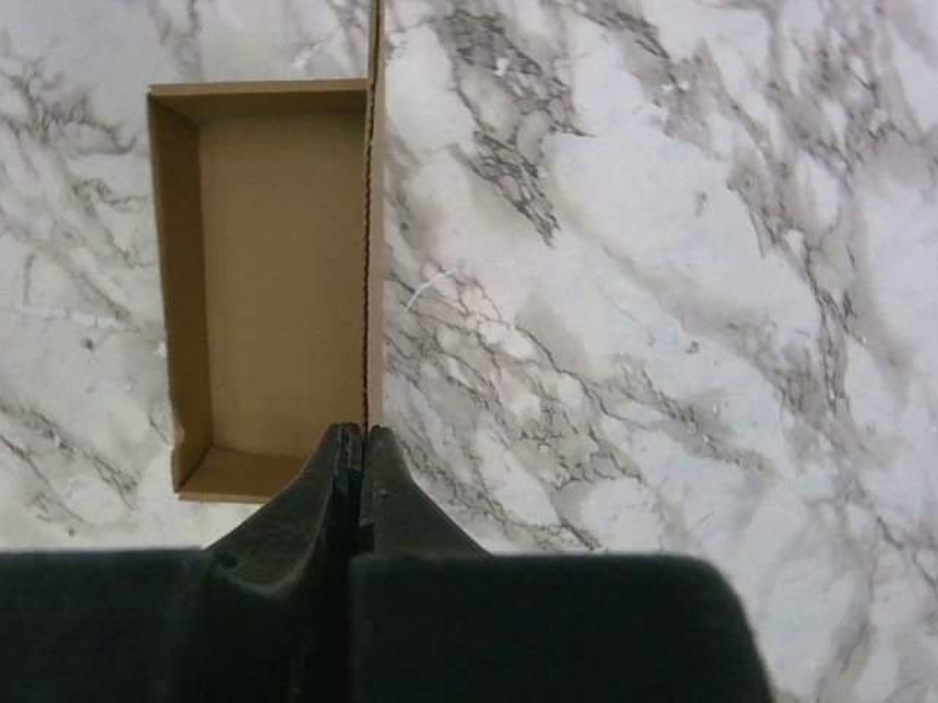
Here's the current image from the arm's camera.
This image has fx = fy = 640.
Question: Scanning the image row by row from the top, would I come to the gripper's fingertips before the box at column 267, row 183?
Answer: no

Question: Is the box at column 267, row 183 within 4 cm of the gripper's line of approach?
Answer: no

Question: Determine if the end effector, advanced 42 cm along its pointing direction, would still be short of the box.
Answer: no

